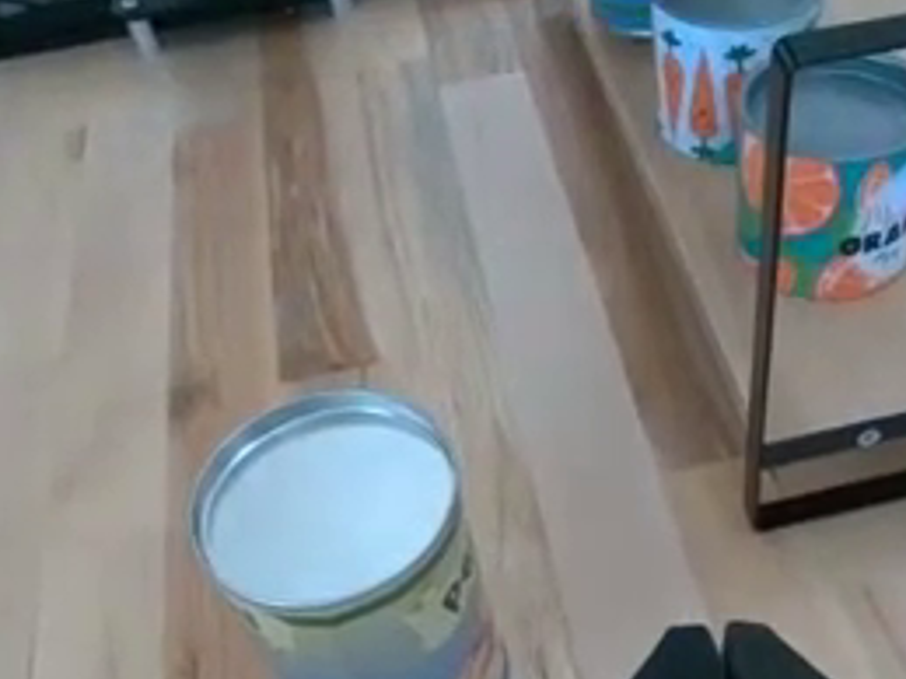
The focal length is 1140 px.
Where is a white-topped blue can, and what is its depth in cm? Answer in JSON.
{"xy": [351, 582], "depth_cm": 27.1}
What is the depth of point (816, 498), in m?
0.383
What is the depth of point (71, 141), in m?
0.557
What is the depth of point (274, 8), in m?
0.614
